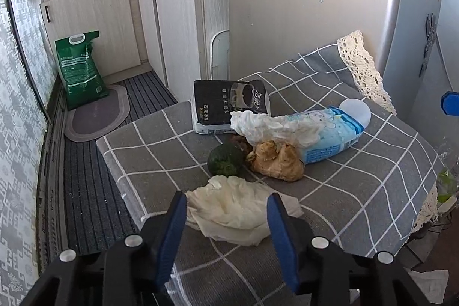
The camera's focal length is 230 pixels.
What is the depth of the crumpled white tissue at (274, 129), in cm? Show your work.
Physical span ≈ 7.3 cm
Edge pixels: (233, 129), (321, 131)
Span in pixels = √((321 - 233)² + (131 - 129)²) = 88 px
Distance from the camera = focal length × physical span / span in pixels = 230 × 7.3 / 88 = 19.1 cm
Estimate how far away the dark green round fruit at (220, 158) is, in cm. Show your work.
Physical span ≈ 2.9 cm
Edge pixels: (208, 158), (244, 159)
Span in pixels = √((244 - 208)² + (159 - 158)²) = 36 px
Distance from the camera = focal length × physical span / span in pixels = 230 × 2.9 / 36 = 18.5 cm
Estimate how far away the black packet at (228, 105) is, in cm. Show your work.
Physical span ≈ 7.8 cm
Edge pixels: (191, 108), (269, 103)
Span in pixels = √((269 - 191)² + (108 - 103)²) = 78 px
Distance from the camera = focal length × physical span / span in pixels = 230 × 7.8 / 78 = 23.0 cm
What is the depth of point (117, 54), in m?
1.24
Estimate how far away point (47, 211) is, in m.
0.52
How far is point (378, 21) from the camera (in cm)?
22.0
